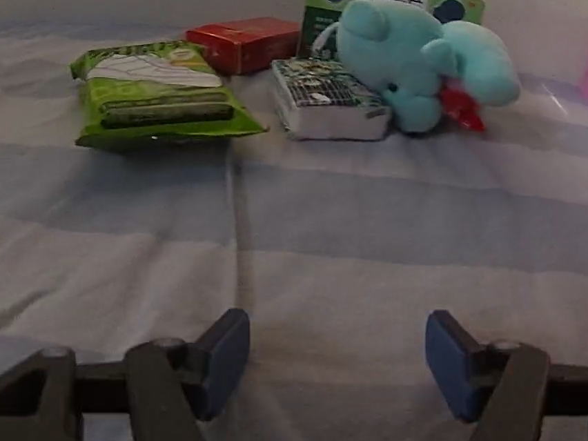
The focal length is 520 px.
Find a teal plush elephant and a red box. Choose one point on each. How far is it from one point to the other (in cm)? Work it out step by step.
Teal plush elephant: at (395, 48), depth ≈ 26.7 cm
Red box: at (238, 48), depth ≈ 33.2 cm
Offset in the image plane ≈ 9.9 cm
Depth offset = 33.2 − 26.7 = 6.5 cm
Straight-line distance = √(offset in the image plane² + depth offset²) = √(9.9² + 6.5²) = 11.8 cm
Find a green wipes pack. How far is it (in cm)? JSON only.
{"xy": [142, 92], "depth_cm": 25.0}
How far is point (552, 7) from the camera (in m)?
0.453
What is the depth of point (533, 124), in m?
0.358
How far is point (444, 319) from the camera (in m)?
0.136
